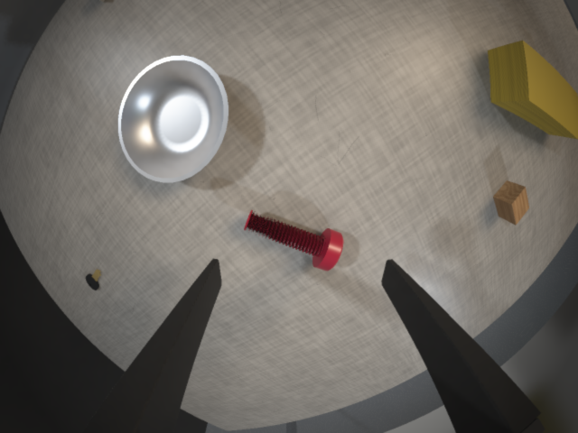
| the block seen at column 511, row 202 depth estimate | 0.140 m. |
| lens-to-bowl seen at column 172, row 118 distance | 0.143 m. |
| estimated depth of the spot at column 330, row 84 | 0.140 m. |
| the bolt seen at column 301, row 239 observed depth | 0.156 m. |
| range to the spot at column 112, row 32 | 0.115 m. |
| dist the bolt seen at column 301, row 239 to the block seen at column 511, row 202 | 0.200 m. |
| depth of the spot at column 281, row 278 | 0.191 m. |
